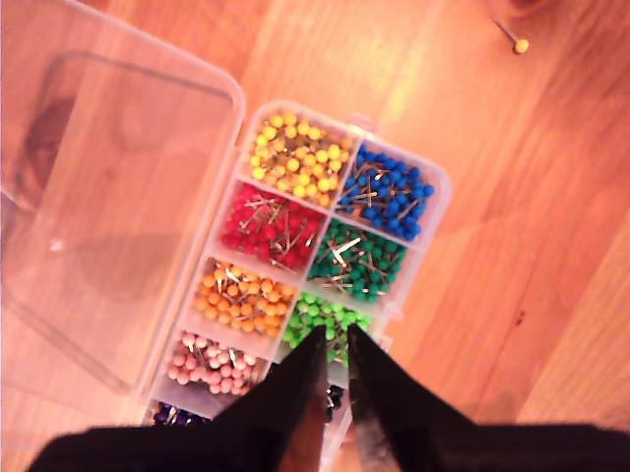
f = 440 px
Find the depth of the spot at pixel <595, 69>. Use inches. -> 5.8 inches
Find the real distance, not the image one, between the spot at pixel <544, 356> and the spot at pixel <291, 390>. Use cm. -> 11.5 centimeters
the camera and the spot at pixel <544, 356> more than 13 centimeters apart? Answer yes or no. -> yes
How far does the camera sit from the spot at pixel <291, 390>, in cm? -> 9.2 centimeters
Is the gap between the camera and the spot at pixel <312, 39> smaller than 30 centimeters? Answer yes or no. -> yes
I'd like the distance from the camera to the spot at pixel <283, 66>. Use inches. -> 5.7 inches
